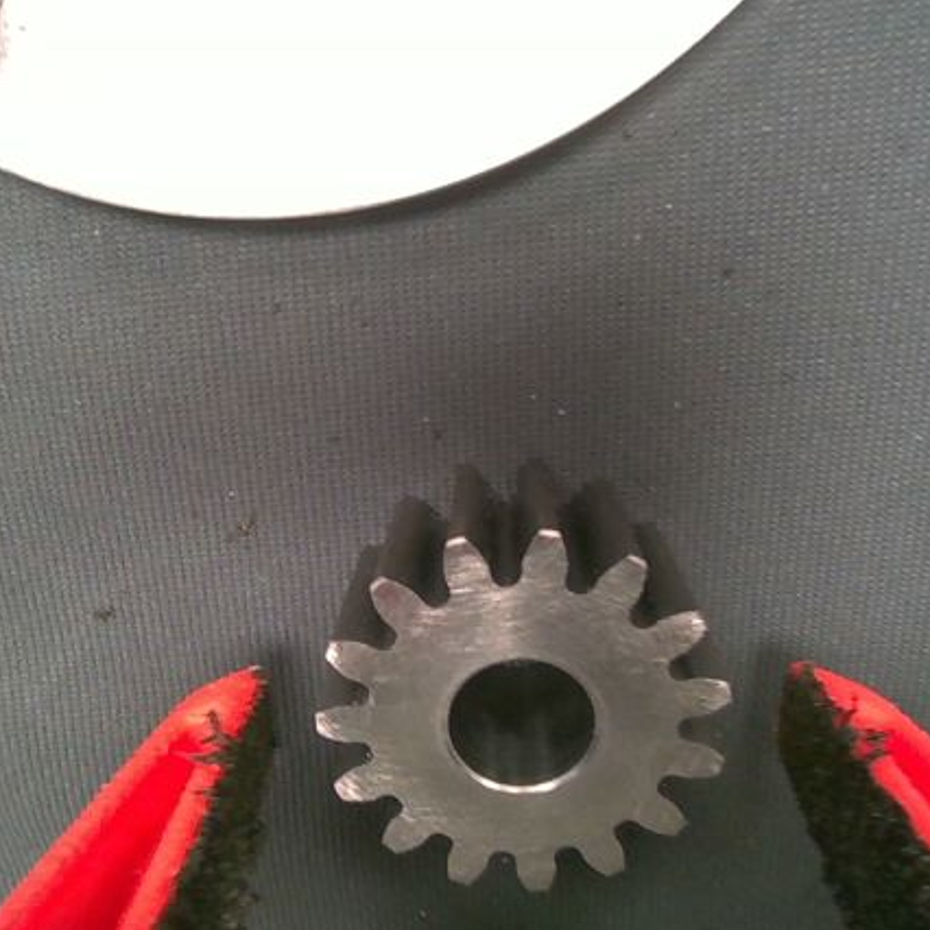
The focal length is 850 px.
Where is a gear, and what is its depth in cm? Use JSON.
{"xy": [514, 634], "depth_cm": 8.1}
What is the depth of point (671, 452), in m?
0.097
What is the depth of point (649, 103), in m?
0.084
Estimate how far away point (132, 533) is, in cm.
10.1
